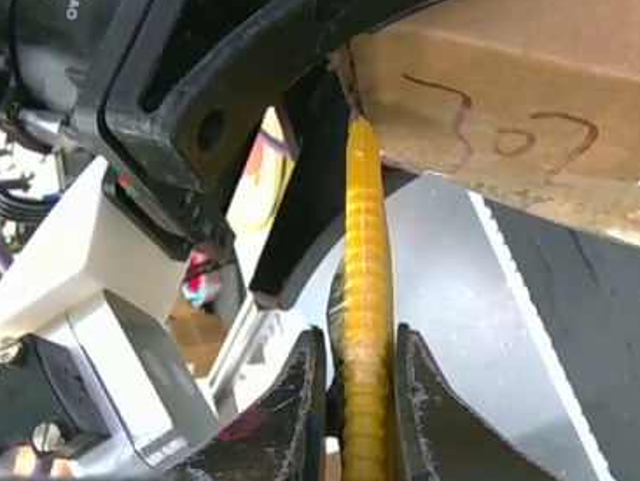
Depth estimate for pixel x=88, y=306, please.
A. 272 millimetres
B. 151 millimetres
B

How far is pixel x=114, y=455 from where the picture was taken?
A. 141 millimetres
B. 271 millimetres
A

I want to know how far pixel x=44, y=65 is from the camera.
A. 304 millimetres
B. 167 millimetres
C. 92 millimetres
B

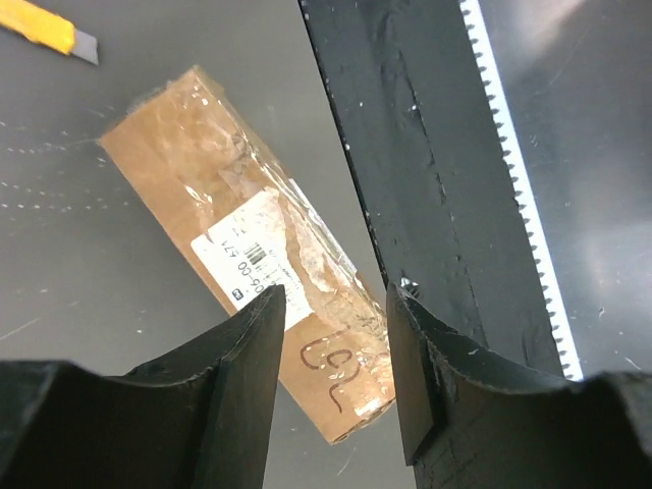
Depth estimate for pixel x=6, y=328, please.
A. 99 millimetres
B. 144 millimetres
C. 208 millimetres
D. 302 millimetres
D

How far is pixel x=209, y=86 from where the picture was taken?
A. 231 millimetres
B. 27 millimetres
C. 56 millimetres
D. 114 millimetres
A

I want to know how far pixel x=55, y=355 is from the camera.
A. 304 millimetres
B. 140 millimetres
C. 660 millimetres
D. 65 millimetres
A

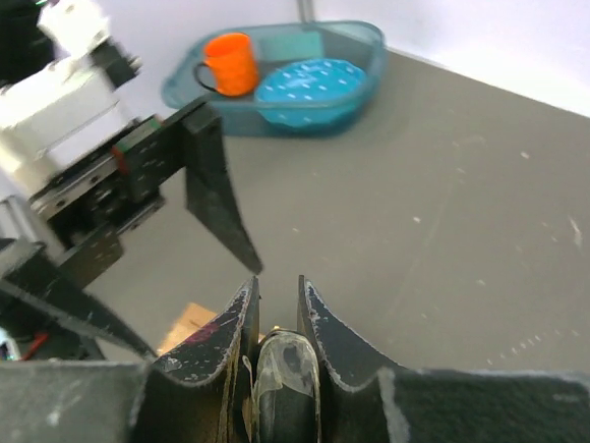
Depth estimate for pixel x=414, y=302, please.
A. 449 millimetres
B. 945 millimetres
A

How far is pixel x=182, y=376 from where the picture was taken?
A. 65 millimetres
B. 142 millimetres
A

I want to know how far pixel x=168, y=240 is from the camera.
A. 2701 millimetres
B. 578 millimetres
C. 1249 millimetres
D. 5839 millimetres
B

